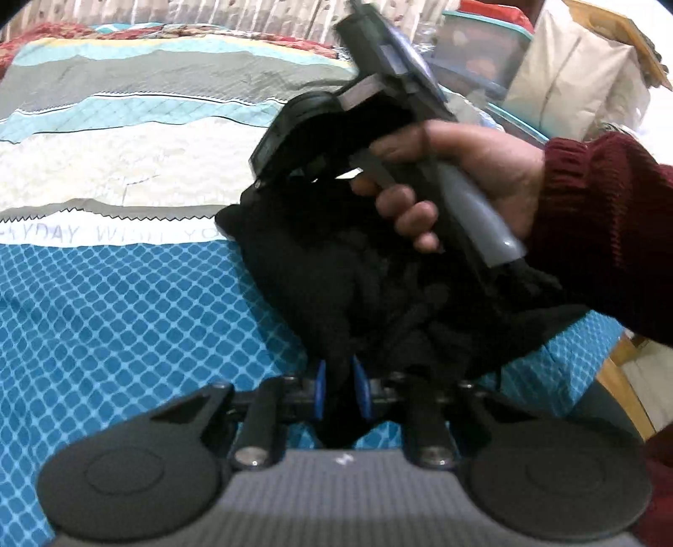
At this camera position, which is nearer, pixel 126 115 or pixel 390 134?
pixel 390 134

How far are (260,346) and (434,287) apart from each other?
11.5 cm

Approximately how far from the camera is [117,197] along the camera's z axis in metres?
0.232

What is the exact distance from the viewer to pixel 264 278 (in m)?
0.181

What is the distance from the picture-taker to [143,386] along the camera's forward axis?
13.5cm

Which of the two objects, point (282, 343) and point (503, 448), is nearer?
point (503, 448)

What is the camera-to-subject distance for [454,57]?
3.245 feet

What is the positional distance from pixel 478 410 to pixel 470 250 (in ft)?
0.393

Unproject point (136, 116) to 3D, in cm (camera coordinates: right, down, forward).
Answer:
(-29.8, -24.6, 32.5)

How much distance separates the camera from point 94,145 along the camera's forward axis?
28.7 cm

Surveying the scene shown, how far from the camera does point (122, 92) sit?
0.328m

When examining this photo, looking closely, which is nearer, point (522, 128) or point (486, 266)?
point (486, 266)

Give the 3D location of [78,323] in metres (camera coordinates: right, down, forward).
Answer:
(-0.163, 0.021, 0.139)

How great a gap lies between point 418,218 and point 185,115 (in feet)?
1.284

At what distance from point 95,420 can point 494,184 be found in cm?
25.6

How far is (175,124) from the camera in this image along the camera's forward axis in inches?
13.95

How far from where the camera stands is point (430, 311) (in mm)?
192
